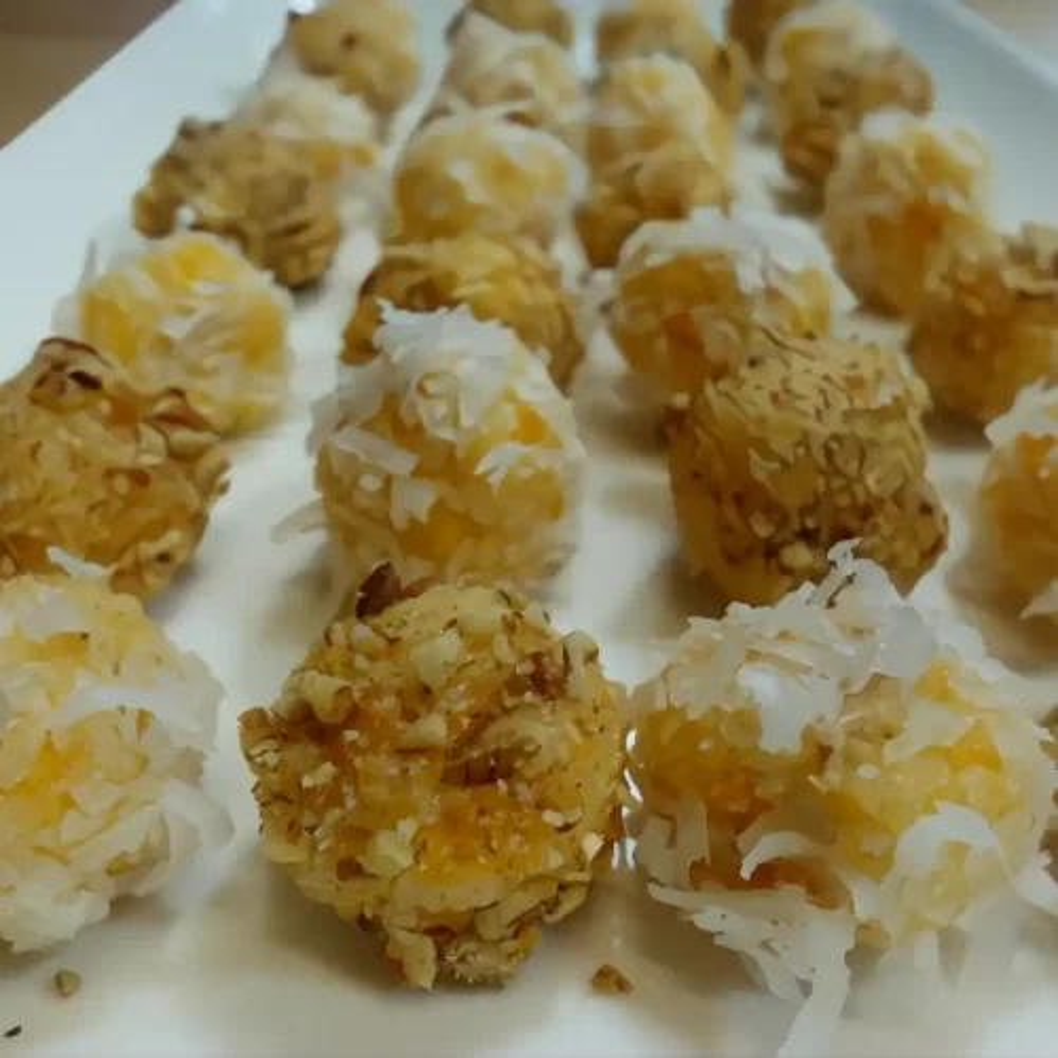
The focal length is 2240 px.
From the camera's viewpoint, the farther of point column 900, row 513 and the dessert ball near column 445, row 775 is point column 900, row 513.
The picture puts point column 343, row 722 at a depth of 19.3 centimetres.
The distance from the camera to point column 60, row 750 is 19.2 centimetres.
